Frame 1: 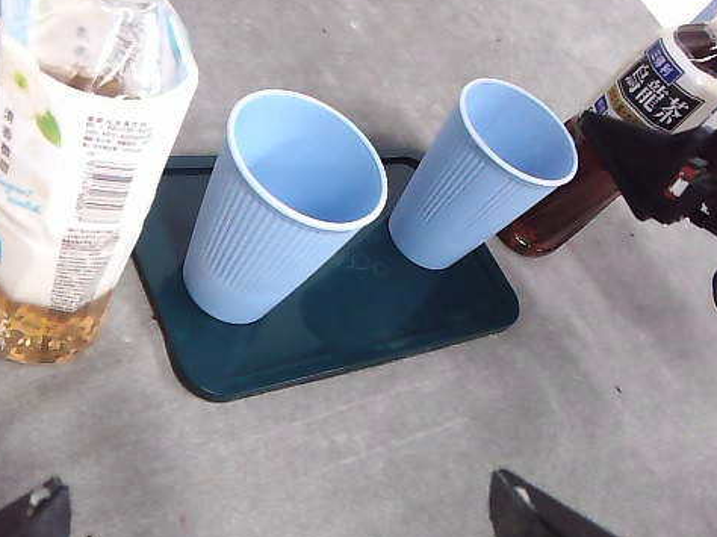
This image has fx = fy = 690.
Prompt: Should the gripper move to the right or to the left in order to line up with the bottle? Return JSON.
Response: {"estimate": "left"}

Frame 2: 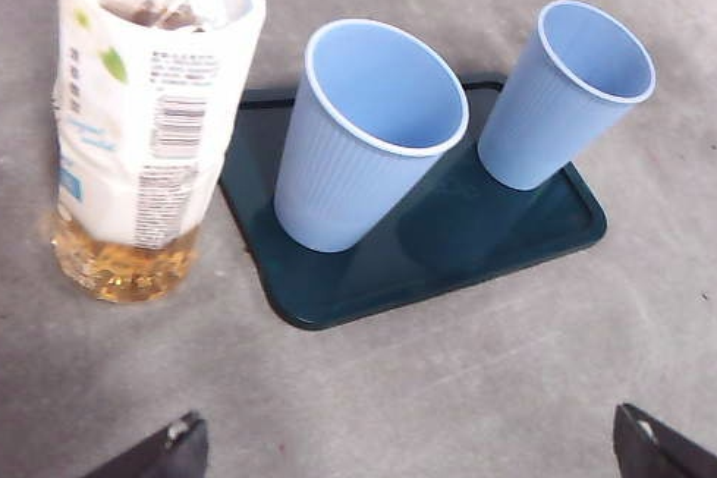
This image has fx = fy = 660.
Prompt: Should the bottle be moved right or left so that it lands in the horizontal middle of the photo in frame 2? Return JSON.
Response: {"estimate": "right"}

